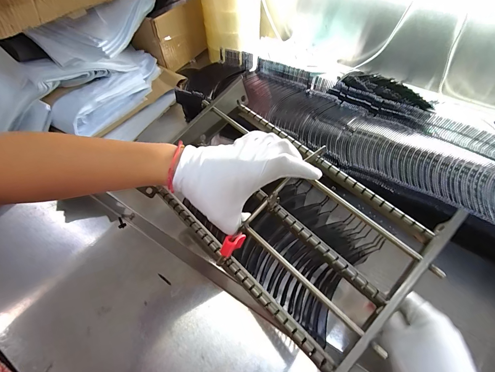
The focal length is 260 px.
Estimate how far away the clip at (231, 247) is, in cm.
29.5
